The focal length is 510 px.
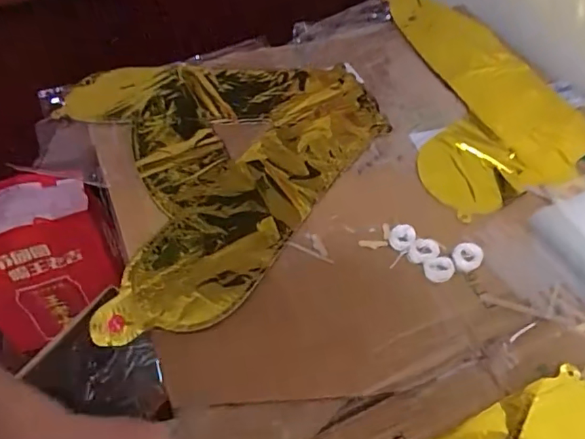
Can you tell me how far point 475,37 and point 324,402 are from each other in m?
0.568

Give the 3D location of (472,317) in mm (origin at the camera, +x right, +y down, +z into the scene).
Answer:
(157, 85, 442)

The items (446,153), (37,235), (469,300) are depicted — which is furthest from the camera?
(37,235)

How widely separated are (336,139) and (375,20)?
10.54 inches

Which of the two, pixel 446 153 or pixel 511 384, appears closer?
pixel 511 384

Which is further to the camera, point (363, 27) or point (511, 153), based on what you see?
point (363, 27)

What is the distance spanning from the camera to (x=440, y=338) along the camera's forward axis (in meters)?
0.430

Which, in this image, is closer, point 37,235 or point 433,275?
point 433,275

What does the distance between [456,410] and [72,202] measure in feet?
3.019

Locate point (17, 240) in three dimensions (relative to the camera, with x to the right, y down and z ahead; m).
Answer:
(-0.535, 0.042, 0.982)

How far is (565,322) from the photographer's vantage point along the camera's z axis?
440 mm

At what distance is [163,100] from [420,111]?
31.9 centimetres

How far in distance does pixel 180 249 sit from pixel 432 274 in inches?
9.34

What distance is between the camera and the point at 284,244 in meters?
0.485

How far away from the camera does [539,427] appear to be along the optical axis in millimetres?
376

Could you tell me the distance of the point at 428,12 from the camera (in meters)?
0.745

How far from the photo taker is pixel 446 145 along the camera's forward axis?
569 mm

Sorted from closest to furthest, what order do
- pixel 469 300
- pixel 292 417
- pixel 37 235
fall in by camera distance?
pixel 292 417 → pixel 469 300 → pixel 37 235

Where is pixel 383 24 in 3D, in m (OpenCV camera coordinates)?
(0.129, -0.278, 0.718)

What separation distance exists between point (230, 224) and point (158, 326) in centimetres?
12.2

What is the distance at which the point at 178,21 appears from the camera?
1.211 meters

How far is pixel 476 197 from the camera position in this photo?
535mm

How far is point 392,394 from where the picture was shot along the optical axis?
1.317ft
